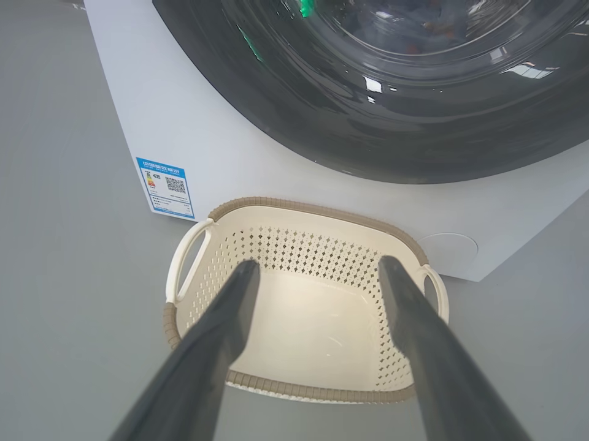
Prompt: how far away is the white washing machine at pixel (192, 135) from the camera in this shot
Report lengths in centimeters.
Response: 36.1 centimeters

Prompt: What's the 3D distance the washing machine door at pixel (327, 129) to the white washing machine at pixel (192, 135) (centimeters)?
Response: 16.9 centimeters

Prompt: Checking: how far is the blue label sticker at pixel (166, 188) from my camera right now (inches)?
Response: 17.5 inches

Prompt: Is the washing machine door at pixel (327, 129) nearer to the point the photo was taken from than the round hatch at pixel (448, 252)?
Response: yes

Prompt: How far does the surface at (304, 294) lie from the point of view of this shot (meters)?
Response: 0.462 meters

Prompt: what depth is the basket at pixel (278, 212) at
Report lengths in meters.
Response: 0.397 meters

